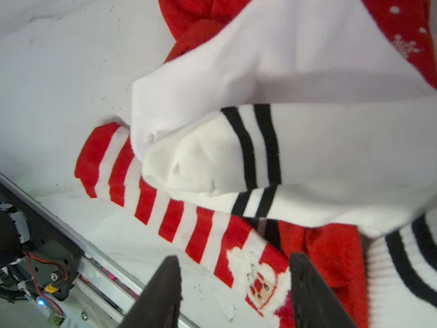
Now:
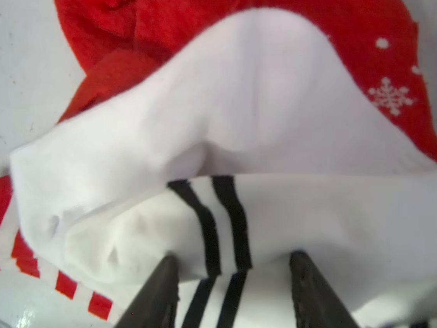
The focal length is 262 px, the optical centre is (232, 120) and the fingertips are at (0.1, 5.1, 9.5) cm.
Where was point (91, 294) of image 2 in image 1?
[163, 217]
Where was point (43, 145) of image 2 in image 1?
[153, 78]
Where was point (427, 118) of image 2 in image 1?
[432, 63]
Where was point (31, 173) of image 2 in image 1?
[143, 98]
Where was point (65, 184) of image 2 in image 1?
[160, 110]
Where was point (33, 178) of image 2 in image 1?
[143, 101]
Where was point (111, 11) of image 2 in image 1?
out of view
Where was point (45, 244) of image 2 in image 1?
[146, 152]
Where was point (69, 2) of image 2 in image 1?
out of view
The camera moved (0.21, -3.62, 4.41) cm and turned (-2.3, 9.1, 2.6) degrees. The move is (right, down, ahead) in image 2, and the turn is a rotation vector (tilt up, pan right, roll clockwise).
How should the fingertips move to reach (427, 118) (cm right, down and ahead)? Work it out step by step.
Same point in image 1: (432, 63)
Lens distortion: small
With the camera's turn undone = (432, 63) rotated by (2.3, -9.1, -2.6) degrees = (372, 51)
Disparity in y = 51 - 118 = -67 px
Pixels from centre = 51 - 120 = -69 px
Depth = (focal length * move down - pixels from centre * move ahead) / disparity = (262 * (-3.62) - (-69) * 4.41) / (-67) = (-948.44 - (-304.29)) / (-67) = -644.15 / (-67) = 9.6 cm
Right of the camera = (x - centre x) * depth / focal length = (427 - 232) * 9.6 / 262 = 7.1 cm
Down from the camera = (y - centre y) * depth / focal length = (118 - 120) * 9.6 / 262 = -0.1 cm
Offset = (right, down, depth) - fingertips = (7.1, -0.1, 9.6) - (0.1, 5.1, 9.5) = (7.0, -5.2, 0.1) cm
Would the fingertips close on that exact spot? no
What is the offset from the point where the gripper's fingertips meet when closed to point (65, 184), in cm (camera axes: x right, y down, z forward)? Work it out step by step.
Same point in image 1: (160, 110)
Lens distortion: small
With the camera's turn undone = (160, 110) rotated by (2.3, -9.1, -2.6) degrees = (112, 103)
Disparity in y = 103 - 184 = -81 px
Pixels from centre = 103 - 120 = -17 px
Depth = (focal length * move down - pixels from centre * move ahead) / disparity = (262 * (-3.62) - (-17) * 4.41) / (-81) = (-948.44 - (-74.97)) / (-81) = -873.47 / (-81) = 10.8 cm
Right of the camera = (x - centre x) * depth / focal length = (65 - 232) * 10.8 / 262 = -6.9 cm
Down from the camera = (y - centre y) * depth / focal length = (184 - 120) * 10.8 / 262 = 2.6 cm
Offset = (right, down, depth) - fingertips = (-6.9, 2.6, 10.8) - (0.1, 5.1, 9.5) = (-7.0, -2.5, 1.3) cm
Would the fingertips close on that exact spot? no
